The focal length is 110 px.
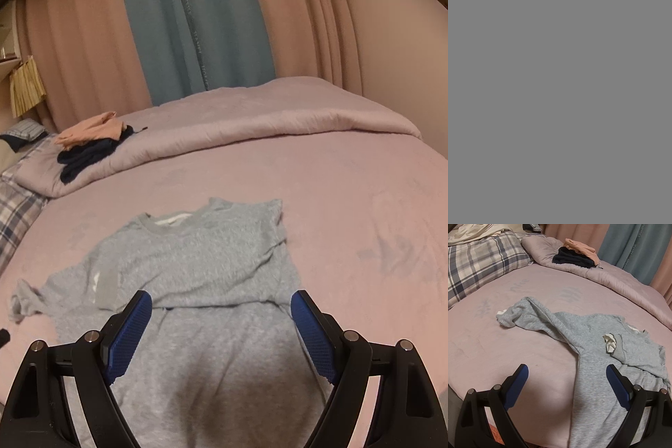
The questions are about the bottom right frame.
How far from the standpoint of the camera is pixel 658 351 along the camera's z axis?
30.2 centimetres

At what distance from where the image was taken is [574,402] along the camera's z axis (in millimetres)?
168

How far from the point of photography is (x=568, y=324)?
29.1 centimetres

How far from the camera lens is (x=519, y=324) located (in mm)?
260

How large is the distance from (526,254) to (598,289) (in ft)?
1.784

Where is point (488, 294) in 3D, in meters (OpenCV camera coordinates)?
(-0.294, -0.169, 0.336)

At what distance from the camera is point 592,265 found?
575mm

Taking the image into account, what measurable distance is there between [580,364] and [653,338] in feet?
1.424

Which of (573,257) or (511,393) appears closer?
(511,393)

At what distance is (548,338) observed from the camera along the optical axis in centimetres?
26.0

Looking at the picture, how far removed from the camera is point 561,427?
139 mm

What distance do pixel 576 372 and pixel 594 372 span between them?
0.041m

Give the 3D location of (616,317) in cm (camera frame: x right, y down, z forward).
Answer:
(21.4, -7.4, 36.3)

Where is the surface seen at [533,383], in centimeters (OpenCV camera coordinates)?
(-5.3, 9.0, 18.6)

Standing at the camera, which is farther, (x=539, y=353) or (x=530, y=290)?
(x=530, y=290)

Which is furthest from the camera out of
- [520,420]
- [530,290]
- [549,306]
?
[530,290]

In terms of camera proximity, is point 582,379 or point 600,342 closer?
point 582,379

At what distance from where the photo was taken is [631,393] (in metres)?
0.057

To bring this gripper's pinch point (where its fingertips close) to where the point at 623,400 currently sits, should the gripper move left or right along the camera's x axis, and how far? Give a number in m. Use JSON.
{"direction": "right", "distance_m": 0.038}

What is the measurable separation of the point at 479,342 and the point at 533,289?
0.966ft

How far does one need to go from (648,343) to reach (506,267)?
2.562ft

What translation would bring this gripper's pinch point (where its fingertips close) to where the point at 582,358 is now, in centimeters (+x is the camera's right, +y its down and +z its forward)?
(3.6, 1.2, 8.8)

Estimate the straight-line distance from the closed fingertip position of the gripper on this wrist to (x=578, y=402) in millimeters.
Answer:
97

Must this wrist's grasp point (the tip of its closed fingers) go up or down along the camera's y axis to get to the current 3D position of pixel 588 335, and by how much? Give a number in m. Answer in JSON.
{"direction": "up", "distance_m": 0.038}

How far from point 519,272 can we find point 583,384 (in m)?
0.631

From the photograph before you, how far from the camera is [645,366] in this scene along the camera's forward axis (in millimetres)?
235

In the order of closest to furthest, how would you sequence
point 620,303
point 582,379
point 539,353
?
point 582,379 → point 539,353 → point 620,303
